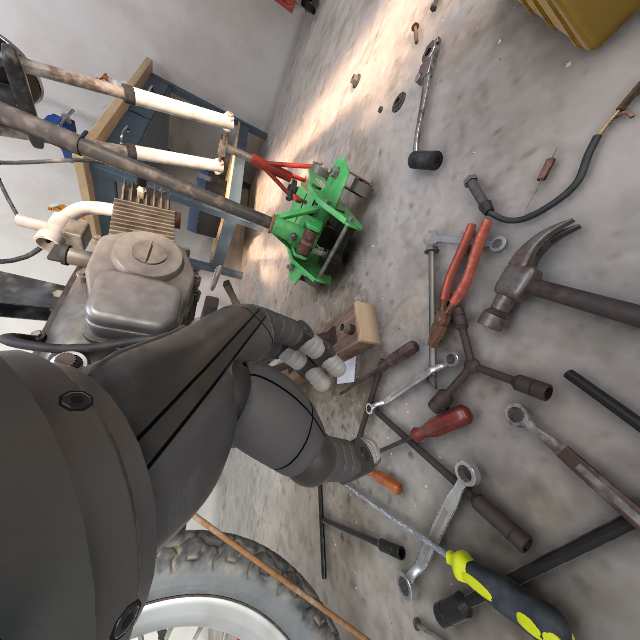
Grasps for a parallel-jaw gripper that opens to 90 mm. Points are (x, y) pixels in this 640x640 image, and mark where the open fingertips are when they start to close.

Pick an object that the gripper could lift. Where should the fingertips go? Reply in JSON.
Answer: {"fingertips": [[420, 177], [434, 149]]}

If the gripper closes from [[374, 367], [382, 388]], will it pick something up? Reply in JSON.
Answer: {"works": true}

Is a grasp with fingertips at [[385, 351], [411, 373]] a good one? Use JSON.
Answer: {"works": true}

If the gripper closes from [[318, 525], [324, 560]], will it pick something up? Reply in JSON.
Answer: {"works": false, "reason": "finger_hits_object"}

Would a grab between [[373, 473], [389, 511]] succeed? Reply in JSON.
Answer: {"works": false, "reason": "misses"}

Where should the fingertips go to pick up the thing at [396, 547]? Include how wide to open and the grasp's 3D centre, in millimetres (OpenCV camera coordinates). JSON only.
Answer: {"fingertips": [[354, 520], [356, 542]], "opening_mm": 31, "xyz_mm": [62, 369, 457]}

